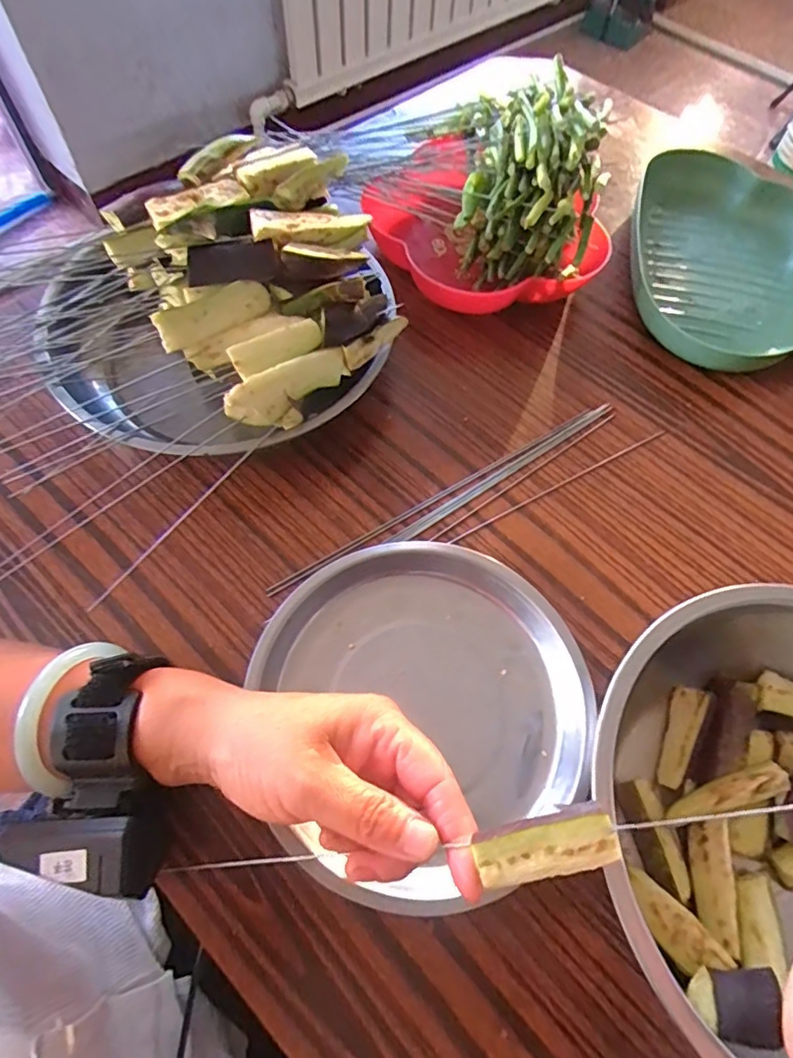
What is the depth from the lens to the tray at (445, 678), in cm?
30.4
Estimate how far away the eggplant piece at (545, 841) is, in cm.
19.5
